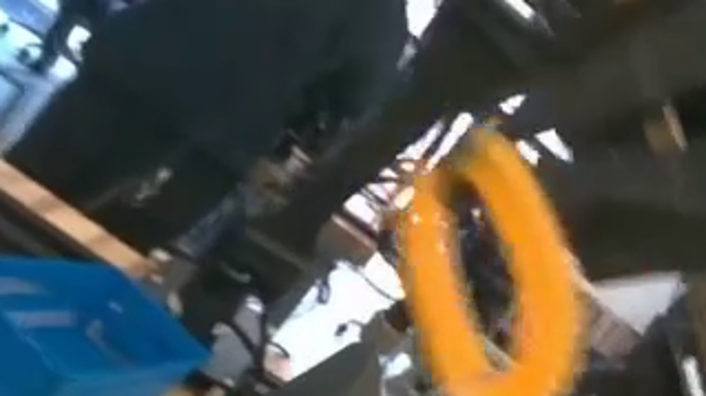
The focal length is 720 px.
Is the camera closer to the surface at 34,32 than to the surface at 111,105?
Answer: nope
closest to cam between the surface at 40,337 and the surface at 36,379?
Answer: Pretty sure it's the surface at 36,379.
What's the as-the-crow-flies distance from the surface at 25,317 to the surface at 107,259? In cm, please. No need to be exact.
Answer: 22 cm or so.
Based on this photo, what's the distance between the surface at 36,379 and the surface at 111,105? In cm, please. No need to be exact.
Answer: Around 84 cm, point to point.
Guess how far the surface at 25,317 is from the lens. In cm, please. No need to be exact.
Answer: About 54 cm.
